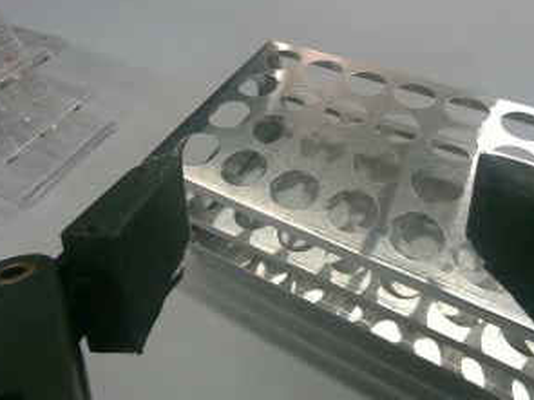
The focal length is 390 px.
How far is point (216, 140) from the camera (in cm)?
16.6
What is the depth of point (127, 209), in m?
0.074
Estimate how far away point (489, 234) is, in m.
0.093
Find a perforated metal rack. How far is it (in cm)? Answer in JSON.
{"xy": [330, 145], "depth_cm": 15.8}
